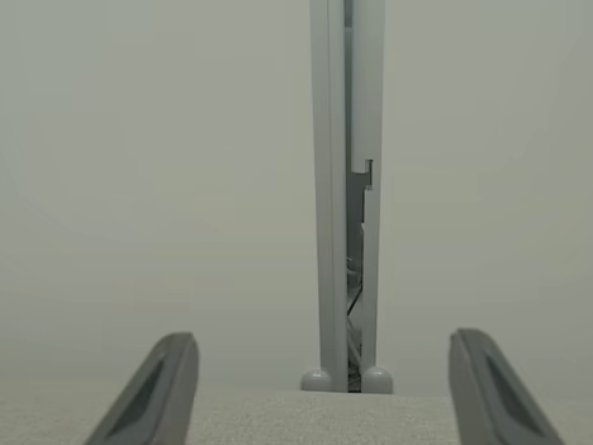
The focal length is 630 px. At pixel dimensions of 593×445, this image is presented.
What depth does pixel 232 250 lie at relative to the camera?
29.50 inches

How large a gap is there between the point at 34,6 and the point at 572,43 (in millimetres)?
585

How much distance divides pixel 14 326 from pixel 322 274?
40.3cm

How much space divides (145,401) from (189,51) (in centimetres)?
65.0

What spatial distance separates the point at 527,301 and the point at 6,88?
654mm

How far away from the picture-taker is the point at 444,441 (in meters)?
0.41

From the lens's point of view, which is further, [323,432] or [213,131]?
[213,131]

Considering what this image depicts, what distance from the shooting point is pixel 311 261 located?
74.2 centimetres

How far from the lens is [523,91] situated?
67.1cm

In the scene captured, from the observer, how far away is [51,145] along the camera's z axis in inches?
29.28

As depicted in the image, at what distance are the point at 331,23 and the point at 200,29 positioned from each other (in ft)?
0.47

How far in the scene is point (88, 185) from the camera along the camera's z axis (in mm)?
751

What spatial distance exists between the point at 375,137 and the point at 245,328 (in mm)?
281

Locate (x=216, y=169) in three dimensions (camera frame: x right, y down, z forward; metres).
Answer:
(-0.092, -0.061, 0.728)

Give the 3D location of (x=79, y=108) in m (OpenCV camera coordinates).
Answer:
(-0.249, -0.131, 0.729)

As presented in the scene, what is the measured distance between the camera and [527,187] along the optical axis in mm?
694

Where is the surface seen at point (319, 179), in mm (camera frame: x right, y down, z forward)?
(27, -49, 721)

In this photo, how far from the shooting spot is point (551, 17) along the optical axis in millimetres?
650

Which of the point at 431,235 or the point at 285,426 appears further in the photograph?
the point at 431,235

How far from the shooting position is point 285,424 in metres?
0.43
